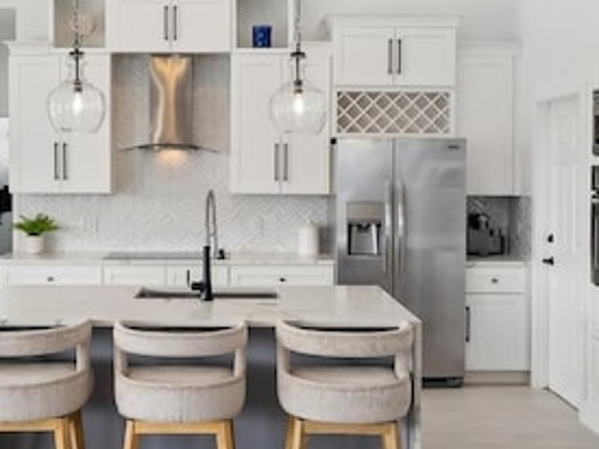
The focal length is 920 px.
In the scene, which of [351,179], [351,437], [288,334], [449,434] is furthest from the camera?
[351,179]

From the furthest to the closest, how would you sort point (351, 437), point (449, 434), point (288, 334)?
point (449, 434) → point (351, 437) → point (288, 334)

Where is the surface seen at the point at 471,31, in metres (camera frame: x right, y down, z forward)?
(1.26, -1.42, 6.80)

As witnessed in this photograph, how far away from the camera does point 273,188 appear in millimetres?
6416

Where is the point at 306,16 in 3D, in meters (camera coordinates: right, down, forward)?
(0.05, -1.56, 6.79)

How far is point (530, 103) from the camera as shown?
21.1 ft

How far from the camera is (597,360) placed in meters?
5.28

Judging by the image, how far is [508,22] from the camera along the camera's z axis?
678cm

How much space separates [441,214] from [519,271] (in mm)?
681

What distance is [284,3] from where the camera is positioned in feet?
21.9

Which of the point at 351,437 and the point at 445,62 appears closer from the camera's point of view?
the point at 351,437

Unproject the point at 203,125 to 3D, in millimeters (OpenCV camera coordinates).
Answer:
(-711, -734, 6714)

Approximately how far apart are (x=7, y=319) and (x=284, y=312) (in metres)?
1.09

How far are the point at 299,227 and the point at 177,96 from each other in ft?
4.32

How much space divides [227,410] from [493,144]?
12.3 feet

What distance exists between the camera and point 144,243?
6767 mm

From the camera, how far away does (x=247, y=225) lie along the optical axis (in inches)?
268

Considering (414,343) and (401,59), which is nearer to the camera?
(414,343)

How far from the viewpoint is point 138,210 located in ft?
22.2

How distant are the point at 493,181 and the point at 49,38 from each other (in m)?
3.30

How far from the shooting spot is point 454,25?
626 cm

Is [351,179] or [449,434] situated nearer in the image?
[449,434]

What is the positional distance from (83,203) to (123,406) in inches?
142
